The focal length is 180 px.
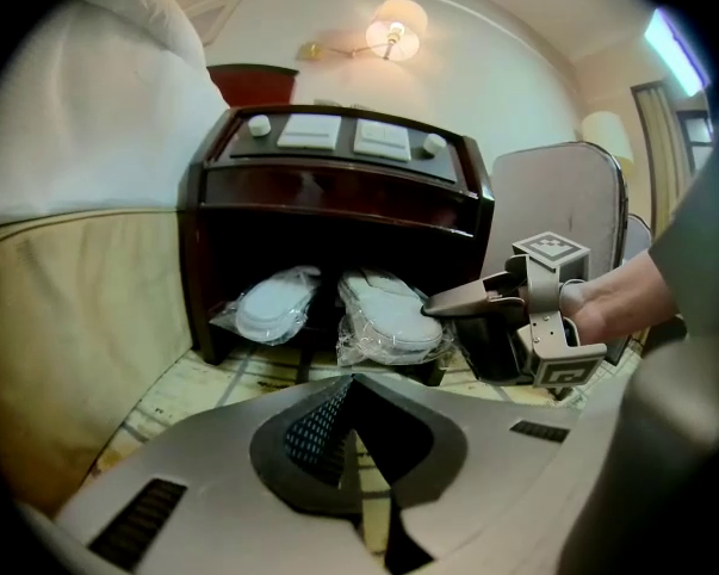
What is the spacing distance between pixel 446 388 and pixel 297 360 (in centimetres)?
32.4

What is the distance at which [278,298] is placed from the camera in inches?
10.68

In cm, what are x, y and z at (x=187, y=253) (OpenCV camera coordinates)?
(-28.5, -5.5, 22.5)

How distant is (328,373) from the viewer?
0.343 meters

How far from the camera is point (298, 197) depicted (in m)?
0.227

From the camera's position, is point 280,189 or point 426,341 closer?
point 426,341

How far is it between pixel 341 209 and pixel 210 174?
22.1 cm

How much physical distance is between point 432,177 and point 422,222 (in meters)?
0.079

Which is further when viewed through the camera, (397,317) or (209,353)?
(209,353)

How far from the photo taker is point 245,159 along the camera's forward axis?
0.205m

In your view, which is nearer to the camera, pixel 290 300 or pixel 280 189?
pixel 280 189

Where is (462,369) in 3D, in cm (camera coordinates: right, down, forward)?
(25.8, 20.5, 40.1)

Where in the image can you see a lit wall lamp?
[392, 35]

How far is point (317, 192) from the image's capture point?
228 mm

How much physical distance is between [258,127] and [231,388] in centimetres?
44.5

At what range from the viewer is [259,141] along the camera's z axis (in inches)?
8.37

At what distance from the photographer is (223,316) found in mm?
231

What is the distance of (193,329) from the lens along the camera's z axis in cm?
28.6
